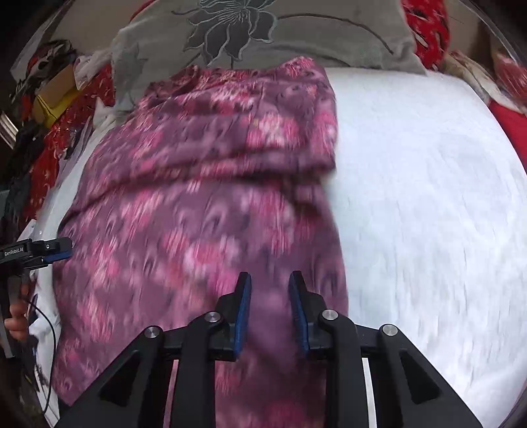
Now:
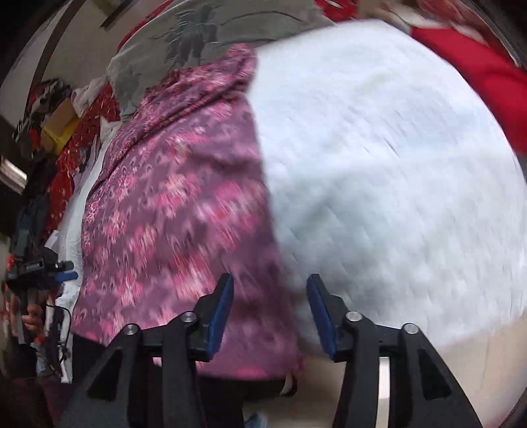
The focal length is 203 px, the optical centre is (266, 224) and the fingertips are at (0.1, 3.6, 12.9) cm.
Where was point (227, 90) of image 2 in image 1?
[293, 171]
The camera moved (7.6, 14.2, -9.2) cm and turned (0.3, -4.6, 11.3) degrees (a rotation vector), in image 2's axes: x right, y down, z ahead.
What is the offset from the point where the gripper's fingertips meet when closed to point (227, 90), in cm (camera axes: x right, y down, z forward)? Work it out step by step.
Same point in image 1: (293, 171)
Lens distortion: too large to triangulate
Estimated depth ≈ 24.2 cm
Right of the camera ≈ -5.6 cm
Down from the camera ≈ -19.3 cm
From the fingertips = (right, down, depth) - fingertips = (-5.6, -19.3, 24.2) - (0.1, 3.6, 12.9) = (-5.7, -22.9, 11.3) cm
Between the fingers? no
